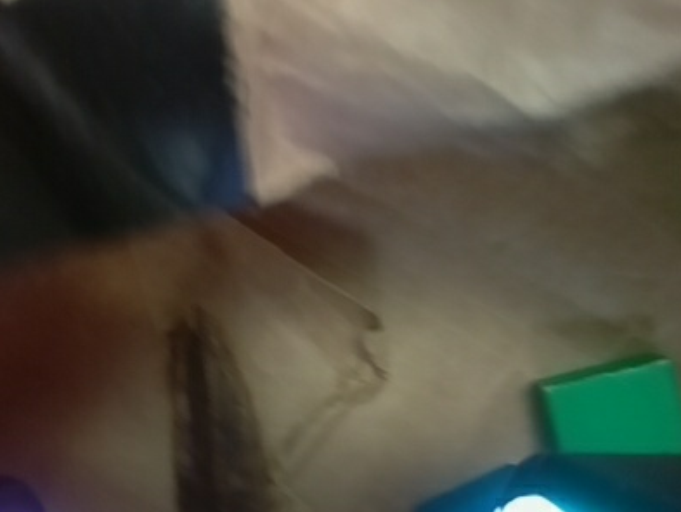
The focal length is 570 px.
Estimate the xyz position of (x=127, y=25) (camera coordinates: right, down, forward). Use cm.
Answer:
(-1.8, -2.0, 4.7)

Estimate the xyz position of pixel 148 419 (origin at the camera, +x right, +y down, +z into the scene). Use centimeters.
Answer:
(-4.8, 4.1, 13.8)

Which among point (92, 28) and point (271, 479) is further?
point (271, 479)

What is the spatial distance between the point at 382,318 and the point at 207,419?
52 mm

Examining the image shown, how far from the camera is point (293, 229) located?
0.489 ft

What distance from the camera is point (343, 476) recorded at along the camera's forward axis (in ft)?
0.472

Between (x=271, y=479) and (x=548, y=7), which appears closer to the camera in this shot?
(x=548, y=7)

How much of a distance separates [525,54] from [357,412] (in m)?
0.107

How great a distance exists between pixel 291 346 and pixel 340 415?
22 mm

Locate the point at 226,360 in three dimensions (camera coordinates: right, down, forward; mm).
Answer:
(-25, 23, 126)

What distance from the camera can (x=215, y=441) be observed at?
0.399ft

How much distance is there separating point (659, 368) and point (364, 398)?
0.070 m

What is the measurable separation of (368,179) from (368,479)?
2.98 inches

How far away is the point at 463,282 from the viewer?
5.91 inches

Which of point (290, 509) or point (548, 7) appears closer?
point (548, 7)

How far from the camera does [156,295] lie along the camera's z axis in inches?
5.63

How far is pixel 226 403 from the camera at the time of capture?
0.123 meters

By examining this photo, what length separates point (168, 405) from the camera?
13.9cm

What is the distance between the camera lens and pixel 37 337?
0.138m

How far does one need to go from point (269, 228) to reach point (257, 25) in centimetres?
9.9

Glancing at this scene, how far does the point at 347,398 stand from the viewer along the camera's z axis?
0.146 m
